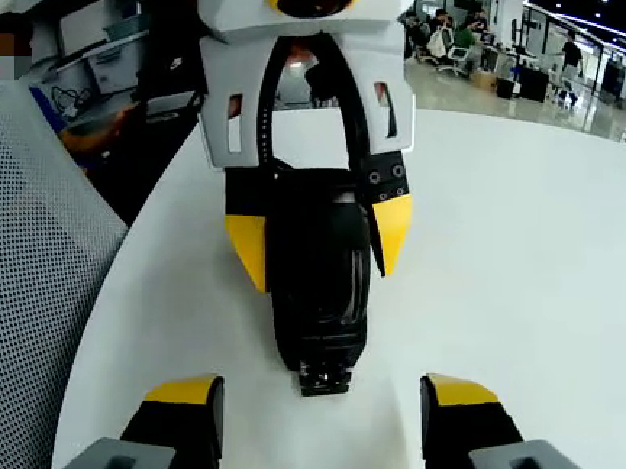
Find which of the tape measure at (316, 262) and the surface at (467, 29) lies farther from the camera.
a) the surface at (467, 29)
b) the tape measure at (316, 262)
a)
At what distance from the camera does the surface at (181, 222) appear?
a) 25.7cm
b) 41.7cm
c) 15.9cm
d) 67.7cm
a)
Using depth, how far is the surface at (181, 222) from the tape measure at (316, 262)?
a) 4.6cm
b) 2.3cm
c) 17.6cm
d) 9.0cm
c)
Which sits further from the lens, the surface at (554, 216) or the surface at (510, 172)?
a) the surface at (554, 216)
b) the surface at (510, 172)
b)
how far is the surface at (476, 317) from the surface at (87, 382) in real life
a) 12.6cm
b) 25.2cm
b)
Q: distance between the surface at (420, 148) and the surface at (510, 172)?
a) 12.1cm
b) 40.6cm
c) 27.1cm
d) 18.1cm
a)
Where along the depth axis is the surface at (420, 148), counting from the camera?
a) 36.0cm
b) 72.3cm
a)
